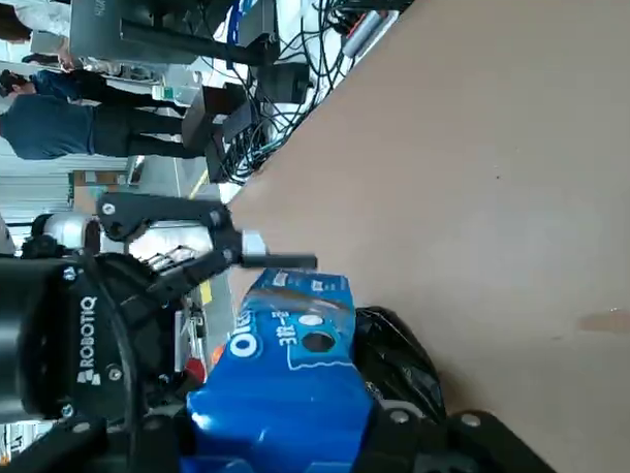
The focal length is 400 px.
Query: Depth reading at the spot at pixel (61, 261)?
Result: 18.8 centimetres.
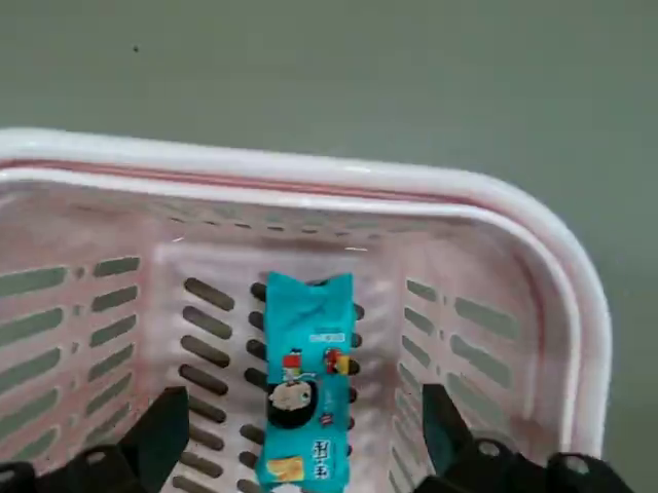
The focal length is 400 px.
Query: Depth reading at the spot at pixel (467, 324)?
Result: 16.2 centimetres.
